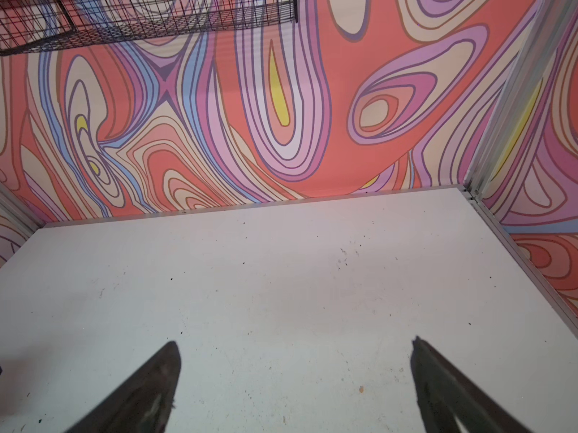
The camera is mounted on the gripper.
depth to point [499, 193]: 0.550 meters
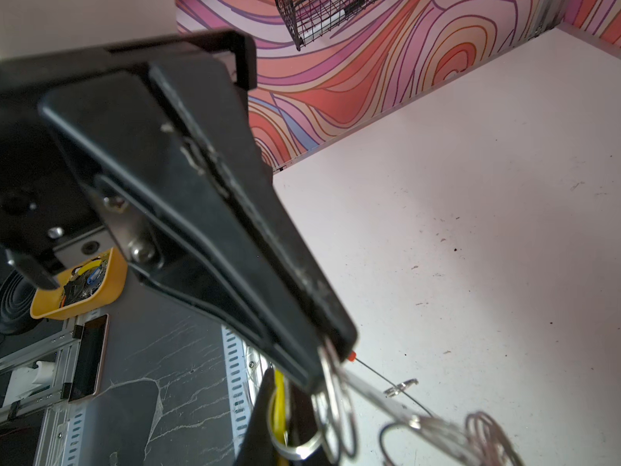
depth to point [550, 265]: 0.417 meters
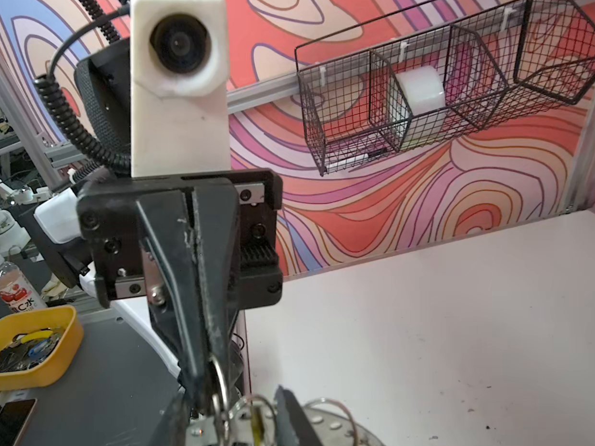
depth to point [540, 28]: 0.621 meters
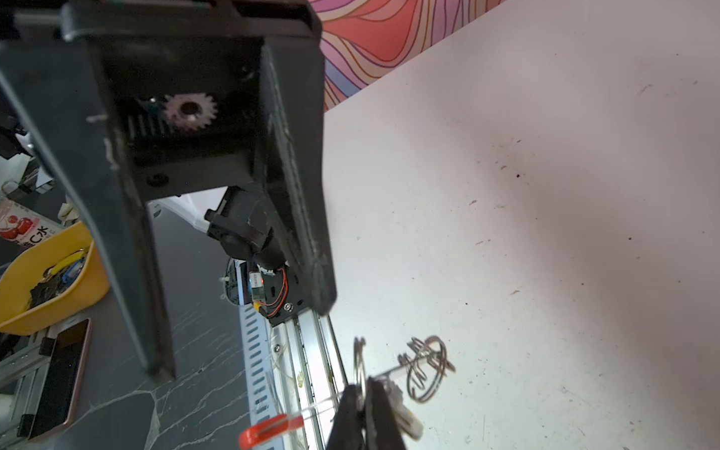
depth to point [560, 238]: 0.394 meters
